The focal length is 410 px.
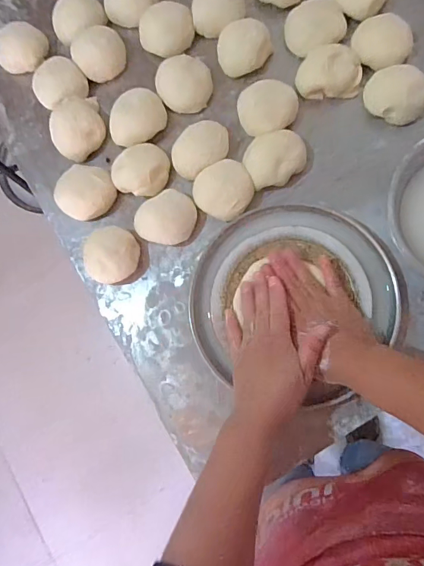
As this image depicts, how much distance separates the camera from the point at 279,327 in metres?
0.44

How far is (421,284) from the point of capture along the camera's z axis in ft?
1.54

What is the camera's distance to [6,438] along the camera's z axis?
141.7cm

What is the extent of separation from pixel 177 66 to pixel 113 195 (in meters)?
0.19

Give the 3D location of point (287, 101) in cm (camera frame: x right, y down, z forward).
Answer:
(9.6, -22.5, 50.2)

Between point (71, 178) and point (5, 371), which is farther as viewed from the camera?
point (5, 371)

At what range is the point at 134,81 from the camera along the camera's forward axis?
0.58 metres

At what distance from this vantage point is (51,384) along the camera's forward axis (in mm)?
1433

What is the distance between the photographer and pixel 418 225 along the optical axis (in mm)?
458

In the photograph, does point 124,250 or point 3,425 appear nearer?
point 124,250

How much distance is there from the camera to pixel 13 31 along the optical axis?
57.5 cm

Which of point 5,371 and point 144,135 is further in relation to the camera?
point 5,371

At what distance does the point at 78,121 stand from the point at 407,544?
1.944 feet

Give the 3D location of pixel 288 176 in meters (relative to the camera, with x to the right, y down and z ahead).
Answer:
(0.097, -0.133, 0.503)

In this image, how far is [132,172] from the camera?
0.51m

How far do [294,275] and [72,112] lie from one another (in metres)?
0.35

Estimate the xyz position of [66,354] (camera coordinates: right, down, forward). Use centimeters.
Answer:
(-49.4, 24.5, 143.8)

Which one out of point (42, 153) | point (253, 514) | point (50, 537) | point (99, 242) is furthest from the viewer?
point (50, 537)

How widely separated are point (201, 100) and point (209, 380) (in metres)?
0.36

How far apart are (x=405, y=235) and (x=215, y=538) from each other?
0.37 metres

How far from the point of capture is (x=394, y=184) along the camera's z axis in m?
0.44

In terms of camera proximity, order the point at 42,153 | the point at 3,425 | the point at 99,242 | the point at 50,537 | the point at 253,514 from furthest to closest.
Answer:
the point at 3,425, the point at 50,537, the point at 42,153, the point at 99,242, the point at 253,514

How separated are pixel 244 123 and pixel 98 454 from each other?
3.807 feet
